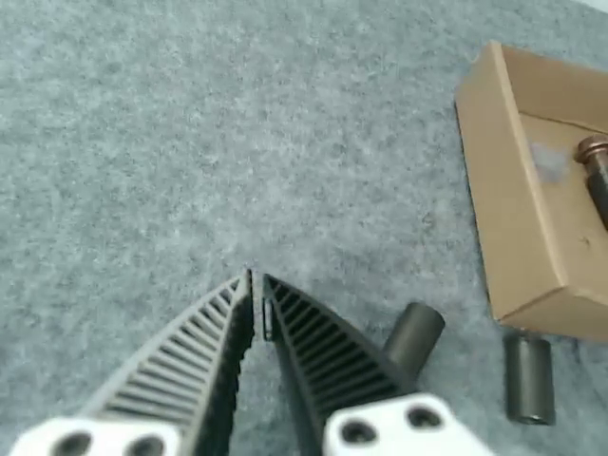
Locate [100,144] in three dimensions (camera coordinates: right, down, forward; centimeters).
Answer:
(-8.6, -3.6, 18.9)

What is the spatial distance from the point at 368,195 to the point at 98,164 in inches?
4.86

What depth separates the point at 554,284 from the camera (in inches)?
6.13

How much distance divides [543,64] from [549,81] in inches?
0.58

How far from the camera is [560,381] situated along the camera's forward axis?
7.46 inches

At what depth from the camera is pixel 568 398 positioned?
18.9 cm

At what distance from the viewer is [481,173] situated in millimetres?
221

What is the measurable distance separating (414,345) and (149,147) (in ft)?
0.46

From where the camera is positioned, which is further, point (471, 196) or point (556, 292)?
point (471, 196)

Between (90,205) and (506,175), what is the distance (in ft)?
0.60

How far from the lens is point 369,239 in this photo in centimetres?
20.1

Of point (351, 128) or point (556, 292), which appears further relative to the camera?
point (351, 128)

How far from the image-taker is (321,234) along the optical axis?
196 mm

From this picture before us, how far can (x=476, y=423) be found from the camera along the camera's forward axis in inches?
6.94

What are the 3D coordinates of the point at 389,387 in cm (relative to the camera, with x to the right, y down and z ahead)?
(1.9, 3.3, 9.0)

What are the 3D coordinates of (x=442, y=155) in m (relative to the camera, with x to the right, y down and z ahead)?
(0.081, -0.040, 0.238)

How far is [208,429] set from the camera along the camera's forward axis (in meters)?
0.08

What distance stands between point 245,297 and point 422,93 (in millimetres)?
193

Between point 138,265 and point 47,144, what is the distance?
68 mm

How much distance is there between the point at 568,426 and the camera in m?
0.18

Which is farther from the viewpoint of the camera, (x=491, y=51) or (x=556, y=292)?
(x=491, y=51)
